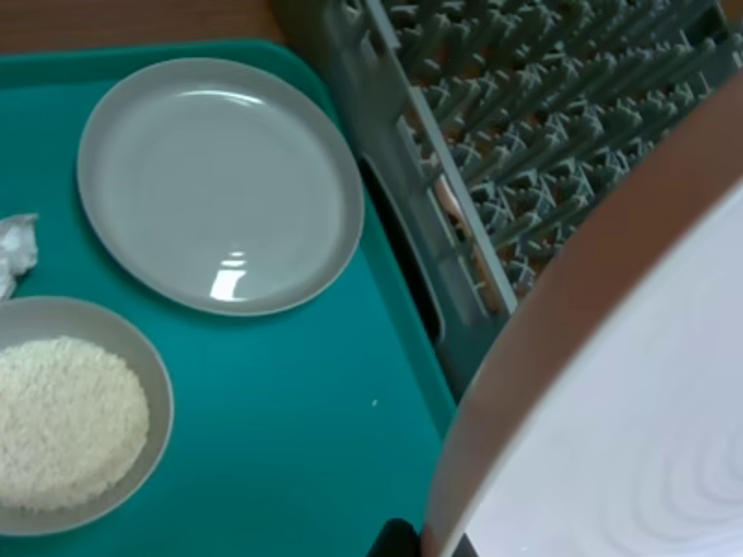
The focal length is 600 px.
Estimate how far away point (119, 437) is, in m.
0.339
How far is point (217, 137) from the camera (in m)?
0.423
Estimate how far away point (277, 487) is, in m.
0.388
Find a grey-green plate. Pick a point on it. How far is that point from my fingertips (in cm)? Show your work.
Where the fingertips would meet: pixel (416, 547), depth ≈ 9.5 cm
Grey-green plate: pixel (221, 187), depth ≈ 41.6 cm
Forward = object depth - fingertip depth = 41.6 - 9.5 = 32.1 cm
Right of the fingertips ≈ -13.8 cm
Down from the fingertips ≈ -13.5 cm
Total distance = √(forward² + right² + down²) = √(32.1² + (-13.8)² + (-13.5)²) = 37.5 cm
